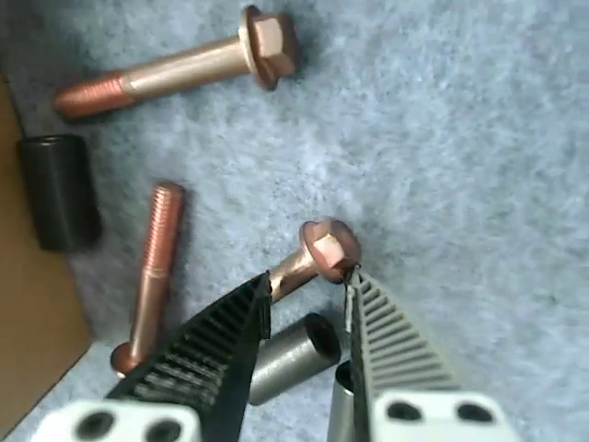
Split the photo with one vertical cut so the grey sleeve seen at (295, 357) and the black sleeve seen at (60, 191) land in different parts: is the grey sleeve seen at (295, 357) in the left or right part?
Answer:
Right
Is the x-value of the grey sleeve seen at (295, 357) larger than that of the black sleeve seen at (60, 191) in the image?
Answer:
Yes
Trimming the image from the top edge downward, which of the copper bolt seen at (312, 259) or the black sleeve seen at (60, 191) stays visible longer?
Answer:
The copper bolt
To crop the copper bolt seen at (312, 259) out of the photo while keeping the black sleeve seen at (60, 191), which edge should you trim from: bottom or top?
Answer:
Bottom
